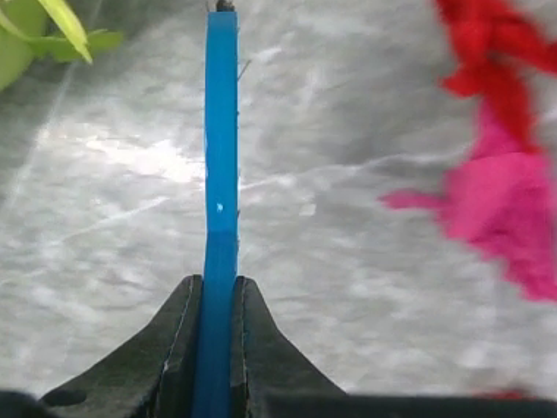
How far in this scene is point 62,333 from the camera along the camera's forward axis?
15.02 inches

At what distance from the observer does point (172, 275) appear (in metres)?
0.346

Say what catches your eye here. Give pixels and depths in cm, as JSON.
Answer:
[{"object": "pink scrap", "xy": [509, 201], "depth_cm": 27.3}, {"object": "blue brush", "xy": [222, 151], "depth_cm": 14.5}, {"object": "red scrap", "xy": [491, 28], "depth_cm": 24.2}]

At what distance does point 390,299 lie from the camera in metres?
0.319

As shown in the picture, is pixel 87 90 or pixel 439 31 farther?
pixel 87 90

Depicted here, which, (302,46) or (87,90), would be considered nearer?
(302,46)

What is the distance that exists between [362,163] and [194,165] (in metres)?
0.093

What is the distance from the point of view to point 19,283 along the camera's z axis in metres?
0.377

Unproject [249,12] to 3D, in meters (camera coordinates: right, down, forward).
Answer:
(-0.015, -0.098, 0.289)

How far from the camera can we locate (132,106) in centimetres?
31.8

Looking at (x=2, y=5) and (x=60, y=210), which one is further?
(x=60, y=210)

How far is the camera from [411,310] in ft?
1.044

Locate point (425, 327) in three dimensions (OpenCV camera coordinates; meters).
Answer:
(0.080, 0.065, 0.319)

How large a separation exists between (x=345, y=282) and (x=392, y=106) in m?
0.099

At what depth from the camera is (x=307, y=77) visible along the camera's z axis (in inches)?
11.49

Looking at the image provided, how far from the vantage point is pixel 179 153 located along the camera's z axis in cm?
32.1

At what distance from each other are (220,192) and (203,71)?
0.175 metres

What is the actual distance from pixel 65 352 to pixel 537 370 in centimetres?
29.4
